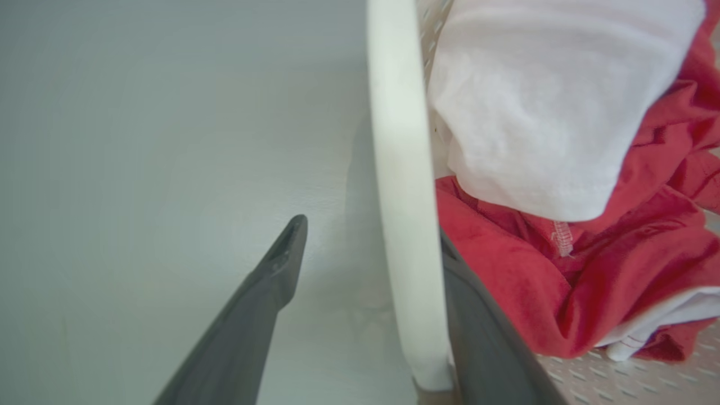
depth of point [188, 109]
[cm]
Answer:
25.7 cm
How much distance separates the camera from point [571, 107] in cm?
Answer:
11.7 cm
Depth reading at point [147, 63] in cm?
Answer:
26.6 cm
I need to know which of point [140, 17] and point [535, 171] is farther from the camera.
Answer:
point [140, 17]
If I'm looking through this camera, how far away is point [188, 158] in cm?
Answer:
24.9 cm
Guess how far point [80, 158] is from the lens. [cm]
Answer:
25.3 cm
